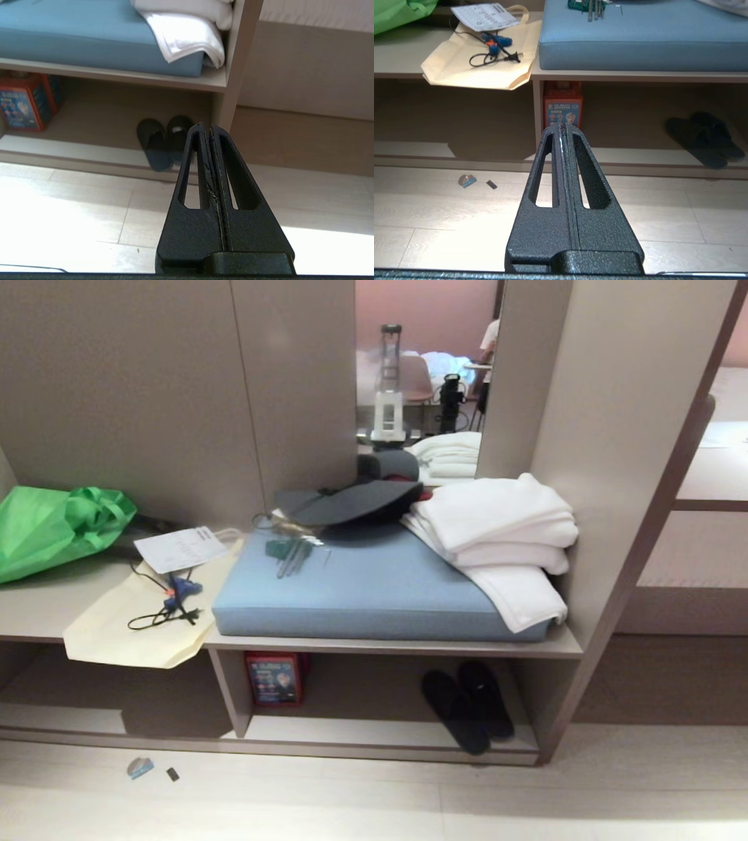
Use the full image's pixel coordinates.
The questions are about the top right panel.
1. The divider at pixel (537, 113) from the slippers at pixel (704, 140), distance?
Approx. 64 centimeters.
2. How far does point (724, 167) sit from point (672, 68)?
Approx. 45 centimeters.
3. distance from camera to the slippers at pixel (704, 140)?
Approx. 99 centimeters.
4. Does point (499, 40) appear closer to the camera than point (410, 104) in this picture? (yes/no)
Yes.
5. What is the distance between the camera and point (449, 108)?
Approx. 111 centimeters.
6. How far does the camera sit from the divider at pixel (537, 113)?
Approx. 78 centimeters.
